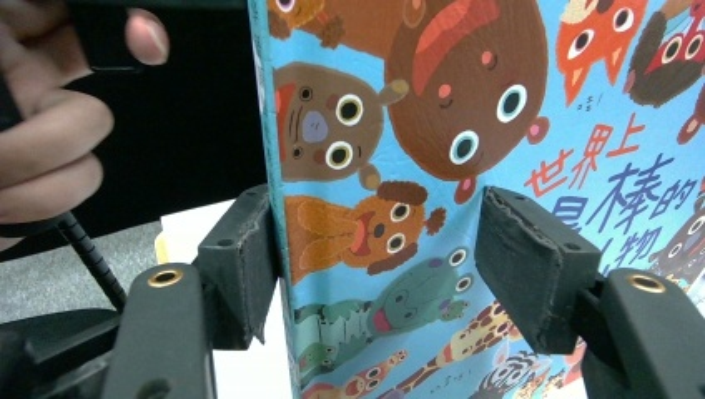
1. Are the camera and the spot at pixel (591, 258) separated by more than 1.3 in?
Yes.
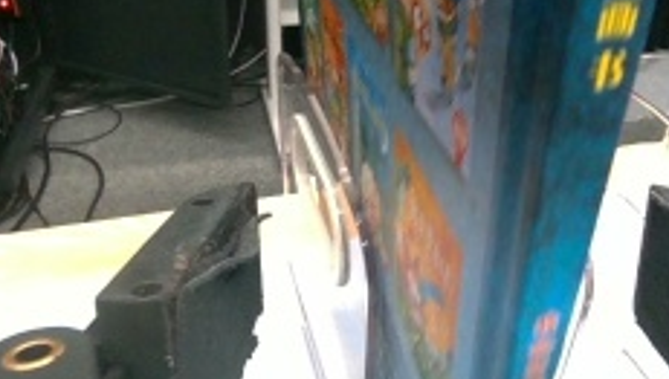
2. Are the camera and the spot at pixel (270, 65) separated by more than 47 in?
Yes.
